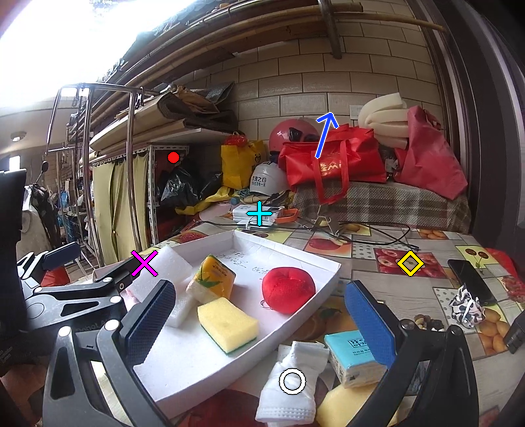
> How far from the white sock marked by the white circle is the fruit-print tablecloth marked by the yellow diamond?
approximately 14.0 inches
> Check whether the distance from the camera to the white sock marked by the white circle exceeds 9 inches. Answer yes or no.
no
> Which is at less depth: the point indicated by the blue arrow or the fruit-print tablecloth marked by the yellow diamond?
the fruit-print tablecloth marked by the yellow diamond
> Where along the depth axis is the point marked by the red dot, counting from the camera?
approximately 43.2 inches
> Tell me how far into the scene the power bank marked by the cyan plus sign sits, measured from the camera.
approximately 23.5 inches
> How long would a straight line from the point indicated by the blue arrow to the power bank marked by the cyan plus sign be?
approximately 28.7 inches
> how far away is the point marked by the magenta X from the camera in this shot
approximately 8.9 inches
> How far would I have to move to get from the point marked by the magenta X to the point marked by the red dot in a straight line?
approximately 41.1 inches
